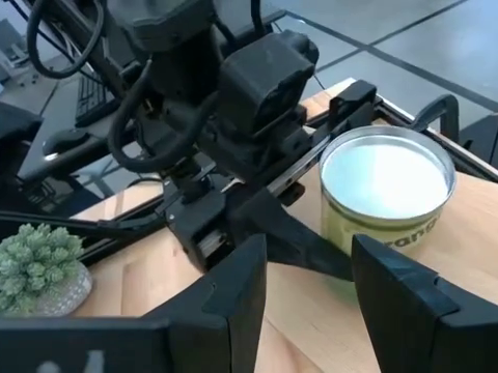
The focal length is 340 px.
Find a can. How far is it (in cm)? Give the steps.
Pixel: (386, 169)
Endpoints: (322, 190), (452, 190)
Apparent span = 452 - 322 = 130 px
Real span ~ 6.9 cm
Depth = focal length * real span / apparent span = 340 * 6.9 / 130 = 18.0 cm
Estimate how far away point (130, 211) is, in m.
0.641
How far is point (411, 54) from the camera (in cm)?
255.1
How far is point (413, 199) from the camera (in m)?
0.175
